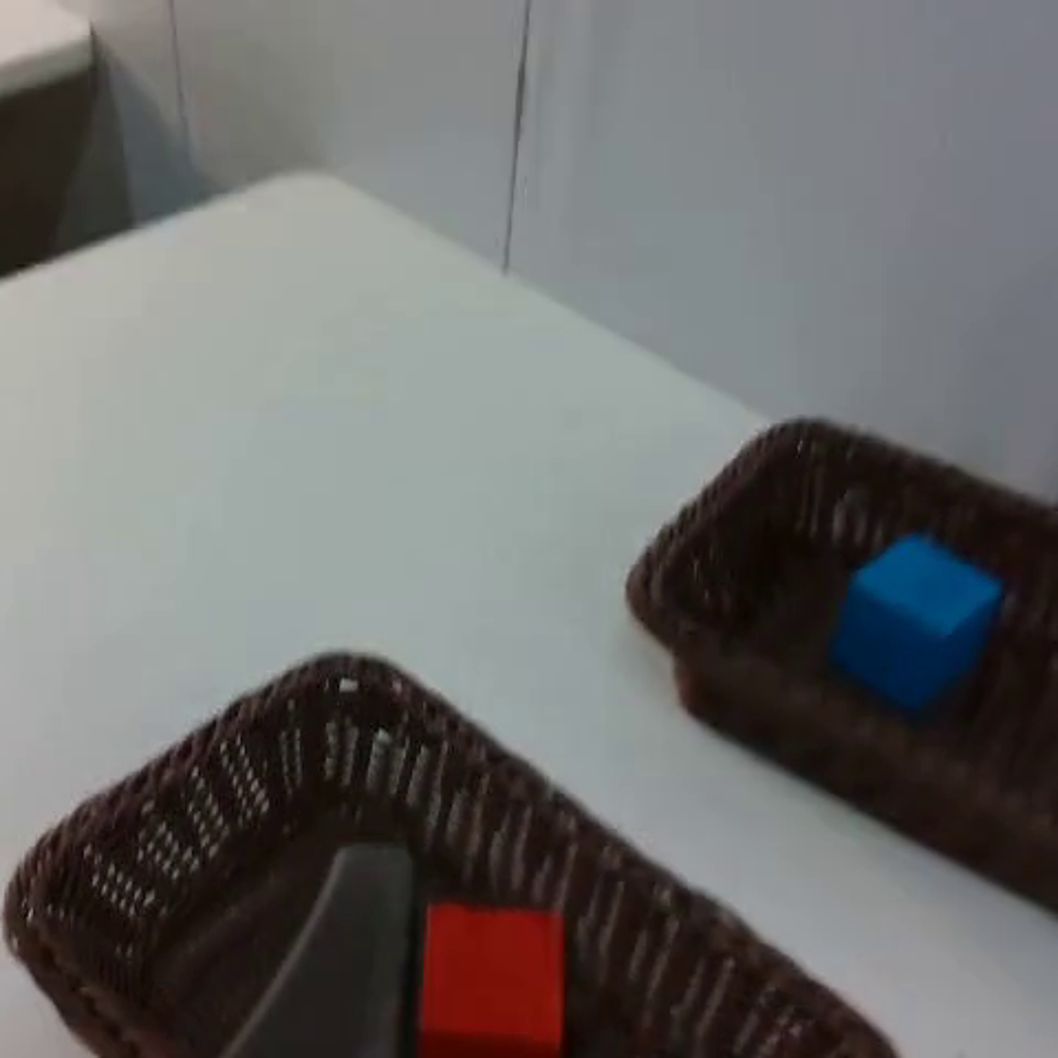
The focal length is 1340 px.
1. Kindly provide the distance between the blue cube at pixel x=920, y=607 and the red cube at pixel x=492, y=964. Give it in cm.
Approximately 26.5 centimeters.
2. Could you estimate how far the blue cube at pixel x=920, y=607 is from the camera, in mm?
598 millimeters, roughly.
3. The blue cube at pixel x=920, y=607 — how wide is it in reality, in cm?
About 7.0 centimeters across.
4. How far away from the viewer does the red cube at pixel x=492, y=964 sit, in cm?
About 47.2 centimeters from the camera.
